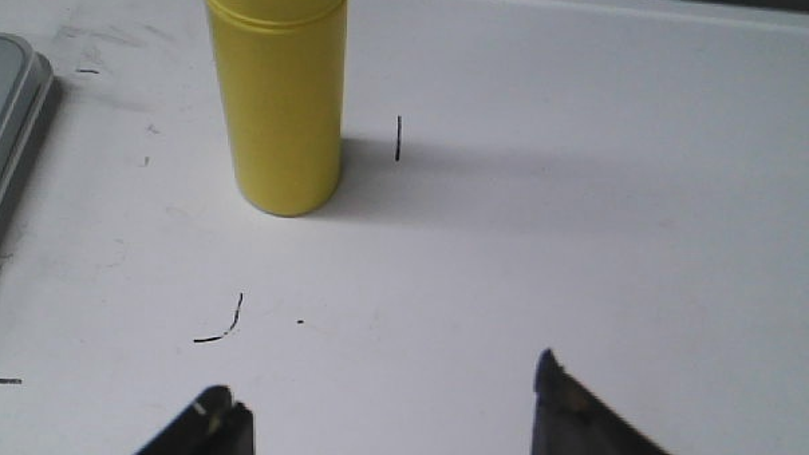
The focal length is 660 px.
Centring the scale at (0, 76) horizontally in the frame: does it need to travel right or left? -> Right.
In this image, which way should the gripper move vertically to get farther from the scale at (0, 76)? Answer up or down. -> Down.
